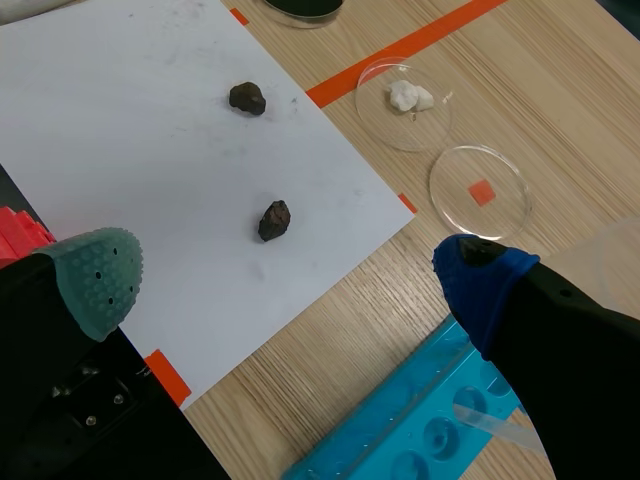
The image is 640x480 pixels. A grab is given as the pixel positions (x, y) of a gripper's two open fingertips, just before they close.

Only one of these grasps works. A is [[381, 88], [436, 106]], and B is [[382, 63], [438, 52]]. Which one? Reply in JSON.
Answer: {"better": "A", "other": "misses"}

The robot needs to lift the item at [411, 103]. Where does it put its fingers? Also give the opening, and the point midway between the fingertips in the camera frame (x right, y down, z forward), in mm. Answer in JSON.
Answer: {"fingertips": [[377, 107], [438, 96]], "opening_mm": 62, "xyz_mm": [71, -117, 336]}

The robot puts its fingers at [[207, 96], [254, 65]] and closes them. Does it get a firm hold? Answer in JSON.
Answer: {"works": false, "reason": "misses"}

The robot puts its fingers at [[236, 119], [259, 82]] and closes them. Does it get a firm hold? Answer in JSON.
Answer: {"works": true}

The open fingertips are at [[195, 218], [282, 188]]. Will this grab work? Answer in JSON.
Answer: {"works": false, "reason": "misses"}

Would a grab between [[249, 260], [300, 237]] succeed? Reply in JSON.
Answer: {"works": false, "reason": "slips"}

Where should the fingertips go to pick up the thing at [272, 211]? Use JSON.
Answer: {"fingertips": [[260, 199], [286, 250]]}

